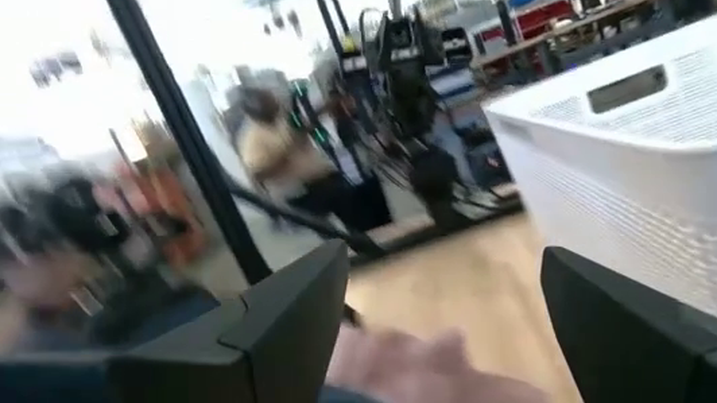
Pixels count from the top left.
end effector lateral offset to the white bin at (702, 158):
Right by 6.7 centimetres.
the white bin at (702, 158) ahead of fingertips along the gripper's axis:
1.4 centimetres.
